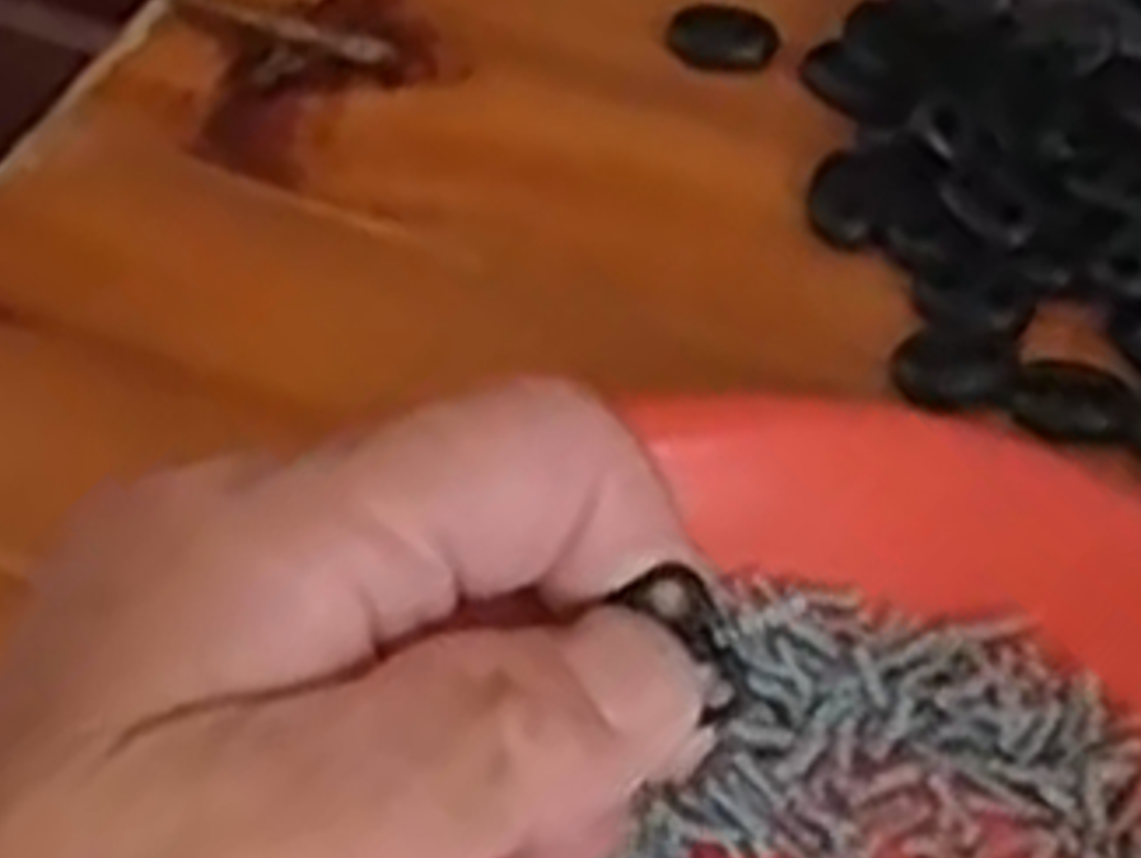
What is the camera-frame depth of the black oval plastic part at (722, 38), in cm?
48.6
